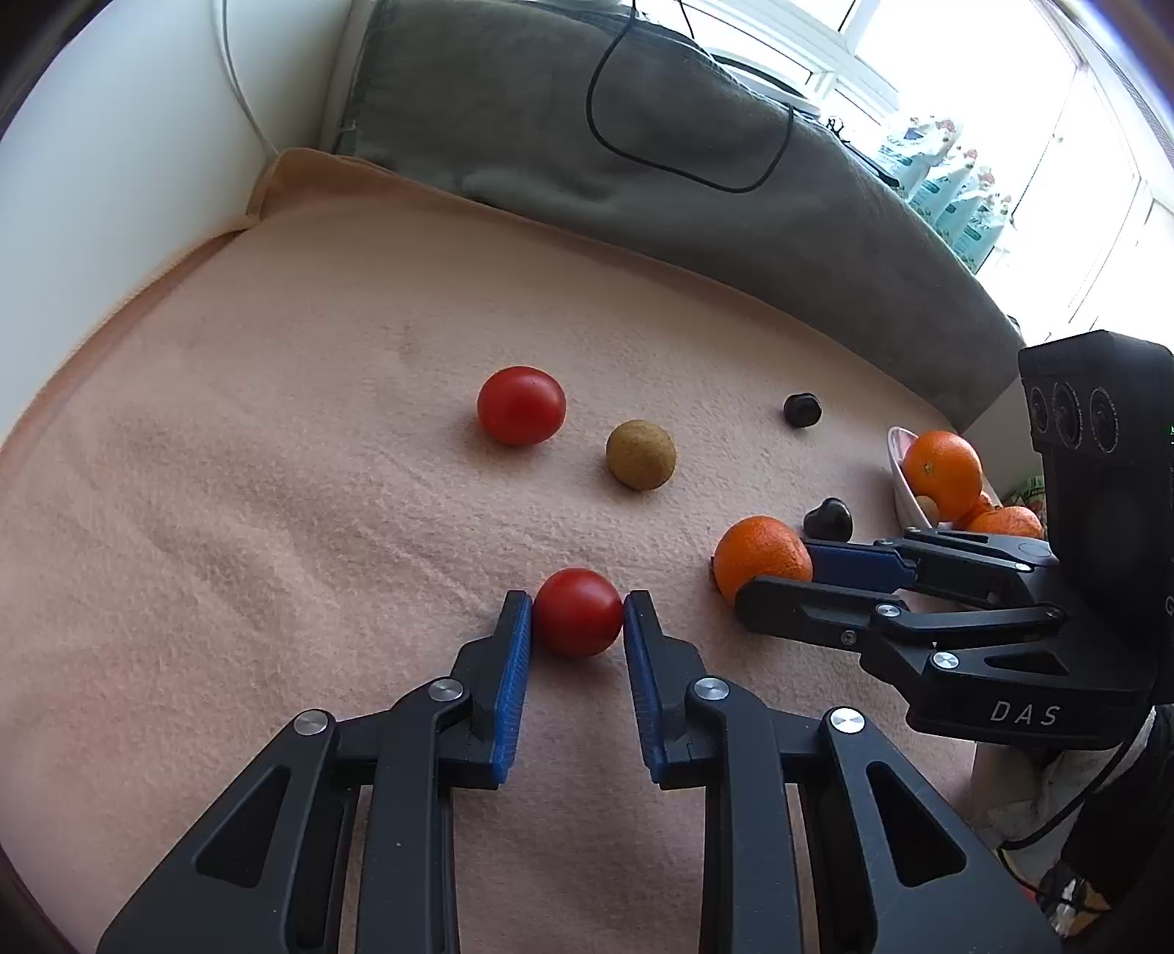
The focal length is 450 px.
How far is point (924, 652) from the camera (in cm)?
8.4
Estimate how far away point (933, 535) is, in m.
0.149
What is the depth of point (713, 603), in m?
0.154
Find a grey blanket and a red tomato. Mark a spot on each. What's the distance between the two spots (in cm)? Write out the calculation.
Grey blanket: at (462, 117), depth ≈ 25.0 cm
Red tomato: at (519, 402), depth ≈ 15.8 cm
Offset across the image ≈ 26.1 cm
Depth offset = 25.0 − 15.8 = 9.2 cm
Distance = √(offset across the image² + depth offset²) = √(26.1² + 9.2²) = 27.7 cm
